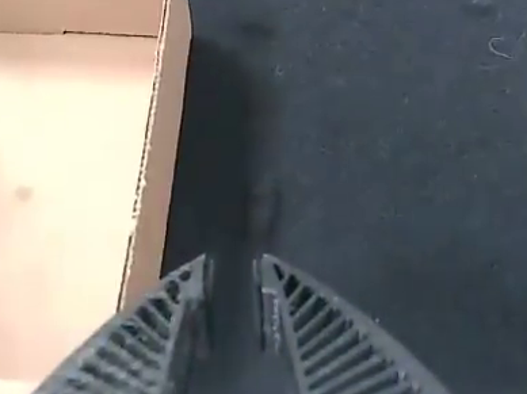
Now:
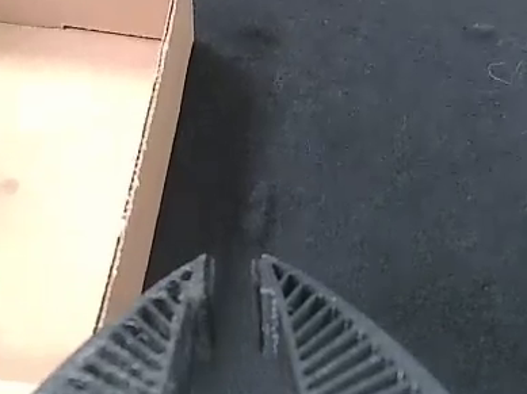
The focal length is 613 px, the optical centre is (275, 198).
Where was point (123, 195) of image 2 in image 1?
[131, 195]
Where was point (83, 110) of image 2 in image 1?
[87, 114]
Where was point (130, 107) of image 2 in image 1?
[133, 108]
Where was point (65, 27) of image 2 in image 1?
[65, 32]
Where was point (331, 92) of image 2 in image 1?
[331, 80]
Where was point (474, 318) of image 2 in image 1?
[483, 298]
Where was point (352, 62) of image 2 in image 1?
[351, 48]
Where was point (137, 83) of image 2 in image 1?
[137, 83]
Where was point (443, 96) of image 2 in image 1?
[444, 76]
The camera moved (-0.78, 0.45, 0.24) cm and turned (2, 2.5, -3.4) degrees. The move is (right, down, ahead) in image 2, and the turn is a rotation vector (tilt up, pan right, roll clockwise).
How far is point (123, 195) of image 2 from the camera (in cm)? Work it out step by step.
Same point in image 1: (131, 195)
Lens distortion: small
With the camera's turn undone = (131, 195) rotated by (-2, -2.5, 3.4) degrees = (102, 207)
Disparity in x = 102 - 123 = -21 px
Pixels from centre = 102 - 275 = -173 px
Depth = (focal length * move right - pixels from centre * move ahead) / disparity = (613 * (-0.78) - (-173) * 0.24) / (-21) = (-478.14 - (-41.52)) / (-21) = -436.62 / (-21) = 20.8 cm
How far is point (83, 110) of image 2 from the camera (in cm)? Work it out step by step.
Same point in image 1: (87, 114)
Lens distortion: small
With the camera's turn undone = (87, 114) rotated by (-2, -2.5, 3.4) degrees = (63, 123)
Disparity in x = 63 - 83 = -20 px
Pixels from centre = 63 - 275 = -212 px
Depth = (focal length * move right - pixels from centre * move ahead) / disparity = (613 * (-0.78) - (-212) * 0.24) / (-20) = (-478.14 - (-50.88)) / (-20) = -427.26 / (-20) = 21.4 cm
